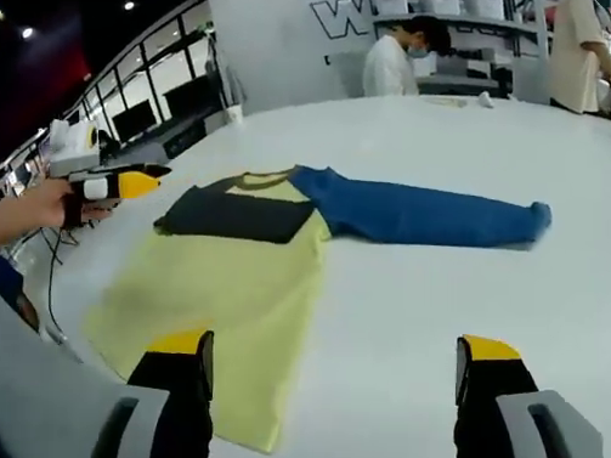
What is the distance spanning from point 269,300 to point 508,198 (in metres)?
0.353

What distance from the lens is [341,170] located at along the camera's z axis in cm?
46.2

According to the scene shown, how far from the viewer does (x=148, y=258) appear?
1.230ft

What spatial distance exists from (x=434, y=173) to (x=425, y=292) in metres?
0.247

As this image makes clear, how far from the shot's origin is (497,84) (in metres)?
1.432

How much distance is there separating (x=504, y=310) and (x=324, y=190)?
302 mm

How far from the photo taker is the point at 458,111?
664mm

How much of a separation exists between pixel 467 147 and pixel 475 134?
0.106 meters

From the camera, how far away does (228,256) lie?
33.0 centimetres

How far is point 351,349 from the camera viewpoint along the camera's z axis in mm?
197

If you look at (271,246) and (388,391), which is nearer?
(388,391)

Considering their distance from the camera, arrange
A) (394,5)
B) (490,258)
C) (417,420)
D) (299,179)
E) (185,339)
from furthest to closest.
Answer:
(394,5), (299,179), (490,258), (417,420), (185,339)

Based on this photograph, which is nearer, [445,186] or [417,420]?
[417,420]

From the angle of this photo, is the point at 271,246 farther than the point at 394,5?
No

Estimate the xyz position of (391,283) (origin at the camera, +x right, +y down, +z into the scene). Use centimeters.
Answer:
(8.5, 5.5, 24.0)

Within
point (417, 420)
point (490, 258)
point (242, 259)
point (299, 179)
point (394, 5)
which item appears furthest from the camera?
point (394, 5)

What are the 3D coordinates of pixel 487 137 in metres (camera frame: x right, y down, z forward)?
(0.426, -0.212, 0.466)

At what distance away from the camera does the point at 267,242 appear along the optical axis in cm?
33.5

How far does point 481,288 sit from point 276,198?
32.4 cm

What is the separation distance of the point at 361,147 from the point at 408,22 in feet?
3.417

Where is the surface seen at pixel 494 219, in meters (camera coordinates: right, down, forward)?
(0.237, -0.010, 0.260)

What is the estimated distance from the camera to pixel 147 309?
0.926ft

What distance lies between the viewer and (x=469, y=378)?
6.1 centimetres
